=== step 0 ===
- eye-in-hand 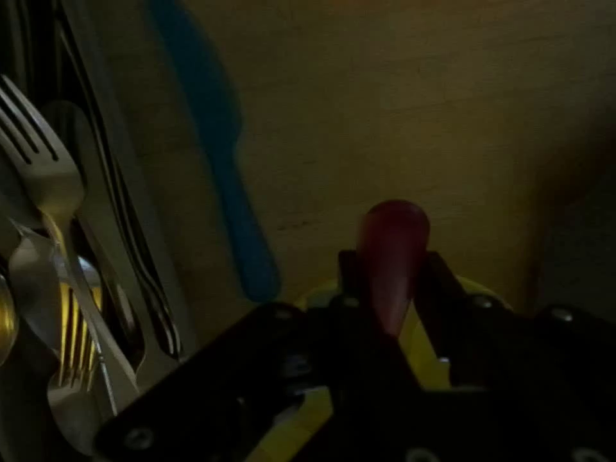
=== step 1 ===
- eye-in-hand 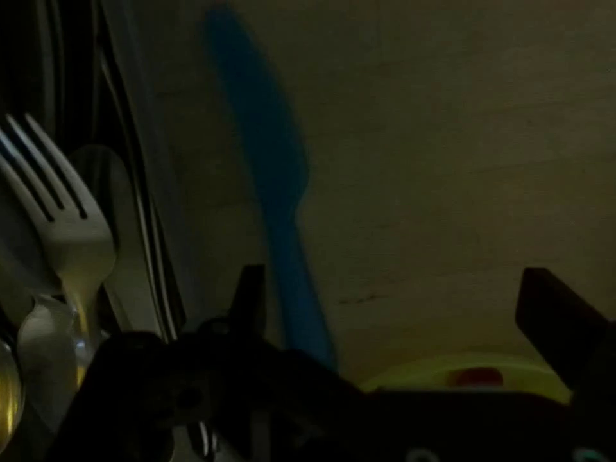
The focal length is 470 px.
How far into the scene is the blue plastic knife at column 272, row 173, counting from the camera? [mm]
About 192 mm.

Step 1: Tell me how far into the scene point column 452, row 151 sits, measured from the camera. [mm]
About 192 mm.

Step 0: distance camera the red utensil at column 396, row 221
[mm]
About 154 mm.

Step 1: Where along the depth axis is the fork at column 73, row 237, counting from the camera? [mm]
About 165 mm.

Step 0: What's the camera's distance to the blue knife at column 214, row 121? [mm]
About 232 mm.

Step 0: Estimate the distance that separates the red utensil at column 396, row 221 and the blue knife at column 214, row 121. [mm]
About 119 mm.

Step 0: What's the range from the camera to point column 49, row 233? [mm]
About 224 mm.

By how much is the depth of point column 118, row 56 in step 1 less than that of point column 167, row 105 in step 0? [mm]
96 mm.

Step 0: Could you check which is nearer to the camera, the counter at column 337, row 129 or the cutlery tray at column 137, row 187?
The cutlery tray.

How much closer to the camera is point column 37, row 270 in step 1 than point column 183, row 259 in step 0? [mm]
98 mm.

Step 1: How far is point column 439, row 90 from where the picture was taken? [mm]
About 182 mm.

